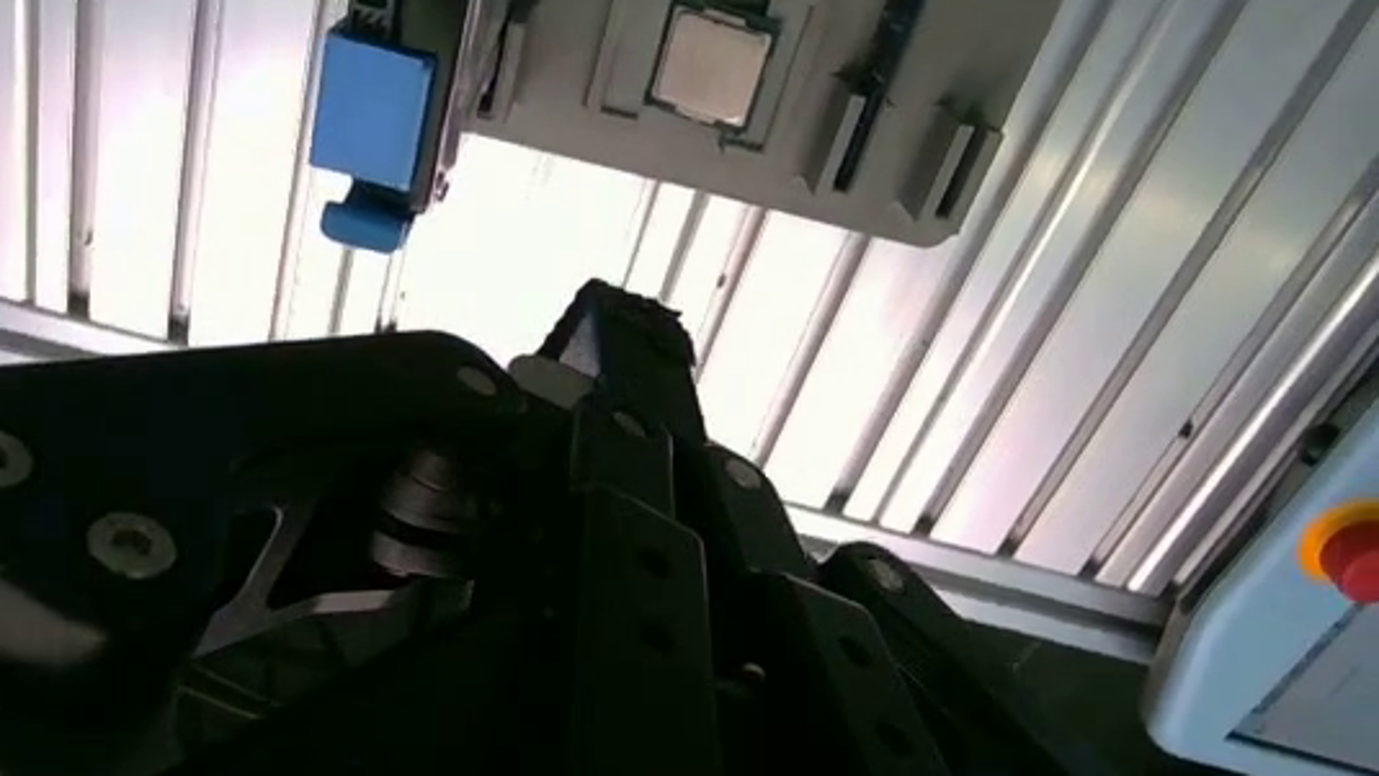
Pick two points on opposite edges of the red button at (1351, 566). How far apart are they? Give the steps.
Actual size ≈ 2.6 cm
Edges: (1351, 527), (1351, 599)
Size in pixels = 599 - 527 = 72 px
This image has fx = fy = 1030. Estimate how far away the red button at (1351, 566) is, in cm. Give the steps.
Distance = focal length * actual size / size in pixels = 1030 * 2.6 / 72 = 37.2 cm
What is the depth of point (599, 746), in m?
0.069
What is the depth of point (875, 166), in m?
0.347
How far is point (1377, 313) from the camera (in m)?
0.376
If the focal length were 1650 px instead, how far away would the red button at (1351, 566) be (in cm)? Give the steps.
Distance = focal length * actual size / size in pixels = 1650 * 2.6 / 72 = 59.6 cm
